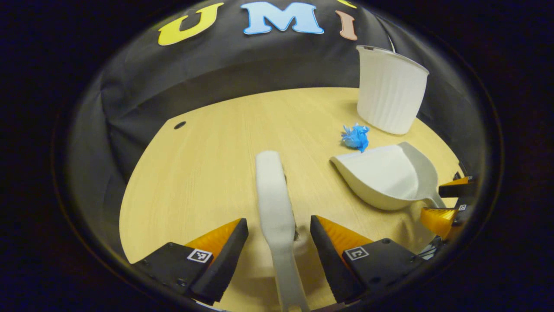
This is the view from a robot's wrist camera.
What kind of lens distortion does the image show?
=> fisheye distortion
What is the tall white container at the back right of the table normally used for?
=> holding trash
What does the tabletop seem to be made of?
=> light-colored wood
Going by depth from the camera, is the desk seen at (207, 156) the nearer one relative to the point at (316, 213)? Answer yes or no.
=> No
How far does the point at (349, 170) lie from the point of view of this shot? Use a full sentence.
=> The point at (349, 170) appears at a camera distance of 19.3 cm.
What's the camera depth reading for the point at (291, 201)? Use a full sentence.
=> In camera coordinates, the point at (291, 201) has a depth of 20.4 cm.
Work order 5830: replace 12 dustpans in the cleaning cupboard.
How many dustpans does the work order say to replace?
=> 12 dustpans
